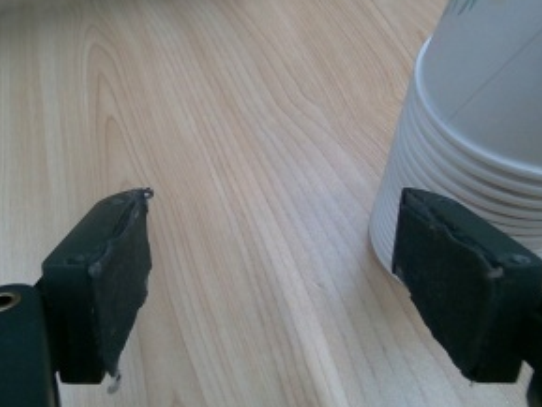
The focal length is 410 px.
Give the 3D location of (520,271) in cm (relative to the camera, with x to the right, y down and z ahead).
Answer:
(4.0, 1.1, 6.8)

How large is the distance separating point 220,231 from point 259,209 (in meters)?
0.03

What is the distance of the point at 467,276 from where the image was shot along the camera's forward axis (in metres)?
0.07

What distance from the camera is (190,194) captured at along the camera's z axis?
0.771 ft

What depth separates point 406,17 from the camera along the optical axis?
30.3 centimetres

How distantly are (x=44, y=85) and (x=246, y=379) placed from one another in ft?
0.85

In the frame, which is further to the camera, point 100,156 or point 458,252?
point 100,156

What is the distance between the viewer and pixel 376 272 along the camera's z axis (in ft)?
0.67

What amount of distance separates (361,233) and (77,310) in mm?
168

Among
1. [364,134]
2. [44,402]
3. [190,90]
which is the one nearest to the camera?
[44,402]

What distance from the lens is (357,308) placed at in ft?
0.64

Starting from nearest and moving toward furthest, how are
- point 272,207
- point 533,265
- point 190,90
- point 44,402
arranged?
point 44,402 → point 533,265 → point 272,207 → point 190,90

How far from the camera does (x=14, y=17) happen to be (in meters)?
0.34

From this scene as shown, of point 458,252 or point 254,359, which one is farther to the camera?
point 254,359

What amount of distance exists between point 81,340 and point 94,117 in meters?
0.24

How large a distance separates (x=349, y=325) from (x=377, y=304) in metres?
0.02

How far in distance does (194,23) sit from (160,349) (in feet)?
0.82

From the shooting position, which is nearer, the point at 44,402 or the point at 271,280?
the point at 44,402

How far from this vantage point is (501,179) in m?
0.12

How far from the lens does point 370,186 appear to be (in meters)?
0.23

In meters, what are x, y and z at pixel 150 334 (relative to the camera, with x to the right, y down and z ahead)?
(-0.058, 0.063, 0.194)

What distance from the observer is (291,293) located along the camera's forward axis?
201 mm

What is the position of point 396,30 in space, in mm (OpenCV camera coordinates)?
(90, -124, 297)
